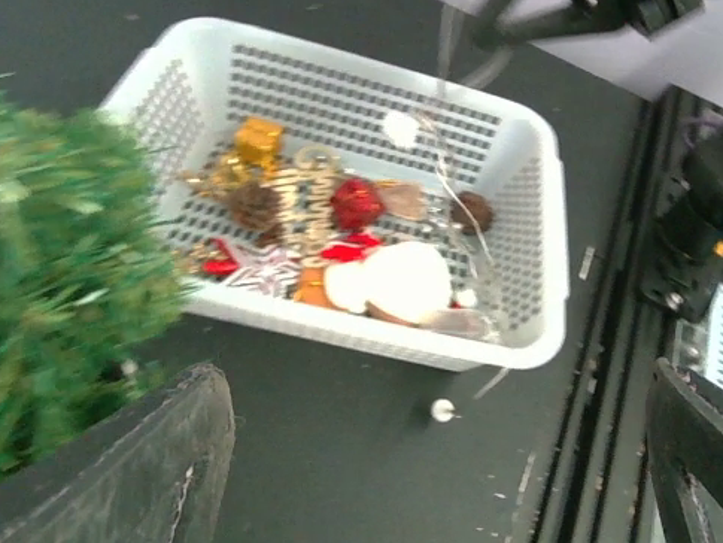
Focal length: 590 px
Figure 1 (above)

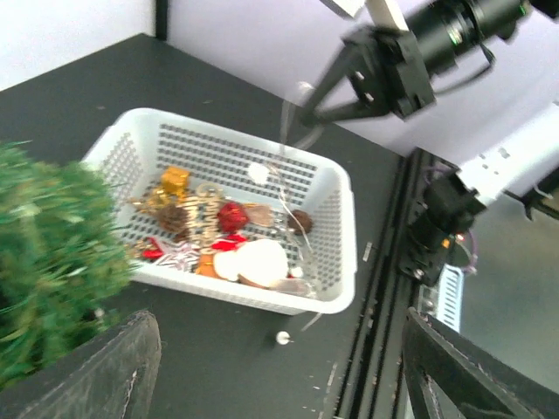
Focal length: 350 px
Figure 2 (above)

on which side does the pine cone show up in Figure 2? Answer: Left.
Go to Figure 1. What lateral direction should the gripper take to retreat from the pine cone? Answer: Right.
